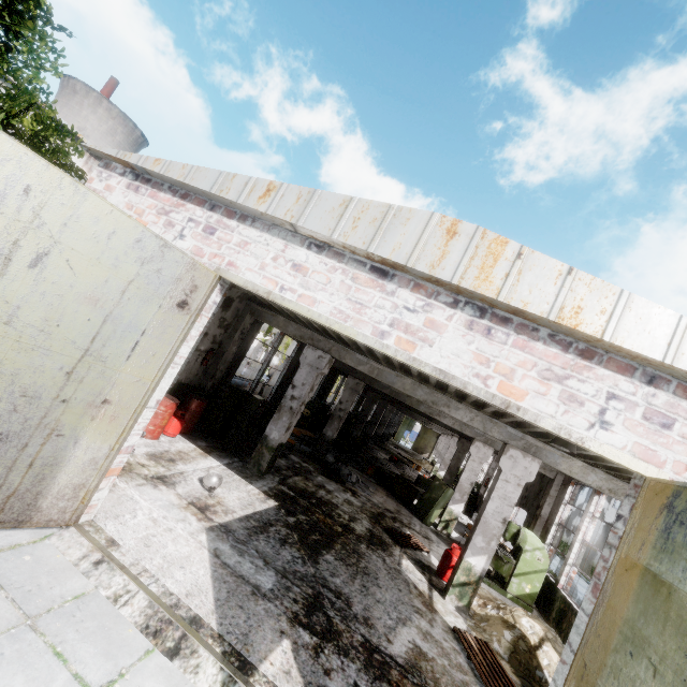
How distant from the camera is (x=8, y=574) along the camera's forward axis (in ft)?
11.9

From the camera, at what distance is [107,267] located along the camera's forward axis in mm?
3934

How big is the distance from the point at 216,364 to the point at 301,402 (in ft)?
10.3

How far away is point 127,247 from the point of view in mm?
4012

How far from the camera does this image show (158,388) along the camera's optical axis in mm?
4898

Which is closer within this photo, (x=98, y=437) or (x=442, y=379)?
(x=442, y=379)

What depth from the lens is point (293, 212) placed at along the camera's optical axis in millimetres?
4672

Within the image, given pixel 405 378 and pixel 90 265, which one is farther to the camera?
pixel 405 378

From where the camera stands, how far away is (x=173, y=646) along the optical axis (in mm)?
3738

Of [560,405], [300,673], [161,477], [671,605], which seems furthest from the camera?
[161,477]

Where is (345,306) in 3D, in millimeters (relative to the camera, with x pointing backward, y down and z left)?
(-4438, -478, -21)

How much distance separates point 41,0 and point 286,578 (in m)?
13.0

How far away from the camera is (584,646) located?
303 centimetres

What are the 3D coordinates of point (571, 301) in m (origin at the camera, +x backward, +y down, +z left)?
(-3.60, -0.44, -2.39)

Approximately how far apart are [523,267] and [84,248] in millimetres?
4801

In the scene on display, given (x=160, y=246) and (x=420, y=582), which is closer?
(x=160, y=246)

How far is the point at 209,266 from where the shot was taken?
5.07 m

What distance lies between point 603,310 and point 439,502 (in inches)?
481

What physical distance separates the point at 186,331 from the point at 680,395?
578 centimetres

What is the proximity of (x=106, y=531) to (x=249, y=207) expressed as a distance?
494cm

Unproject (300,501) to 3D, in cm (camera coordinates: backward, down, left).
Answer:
(-934, 430, 118)

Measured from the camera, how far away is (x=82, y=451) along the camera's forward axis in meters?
4.33

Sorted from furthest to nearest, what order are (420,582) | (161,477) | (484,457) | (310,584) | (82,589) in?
(484,457)
(420,582)
(161,477)
(310,584)
(82,589)
